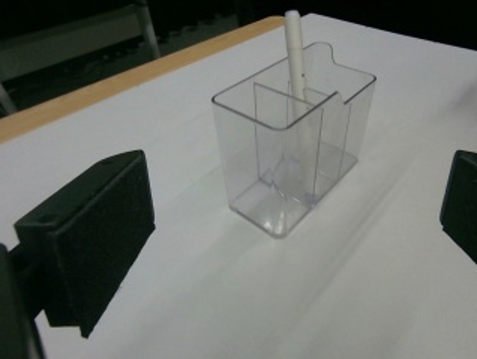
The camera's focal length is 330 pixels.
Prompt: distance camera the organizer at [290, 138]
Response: ~0.201 metres

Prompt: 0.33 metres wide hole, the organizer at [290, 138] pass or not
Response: Yep

